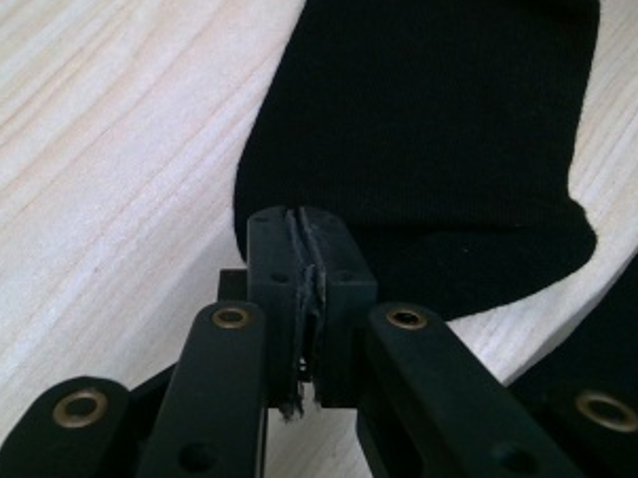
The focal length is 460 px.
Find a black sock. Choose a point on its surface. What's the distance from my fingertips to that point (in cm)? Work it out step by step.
Where the fingertips would meet: pixel (292, 254), depth ~ 11.4 cm
Black sock: pixel (413, 134), depth ~ 12.6 cm
Ahead = object depth - fingertip depth = 12.6 - 11.4 = 1.2 cm
Right of the fingertips ~ 3.4 cm
Down from the fingertips ~ -3.2 cm
Straight-line distance = sqrt(ahead**2 + right**2 + down**2) = sqrt(1.2**2 + 3.4**2 + (-3.2)**2) = 4.8 cm
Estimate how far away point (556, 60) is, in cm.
13.4
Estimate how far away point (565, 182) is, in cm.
12.2
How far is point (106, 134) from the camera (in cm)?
12.6
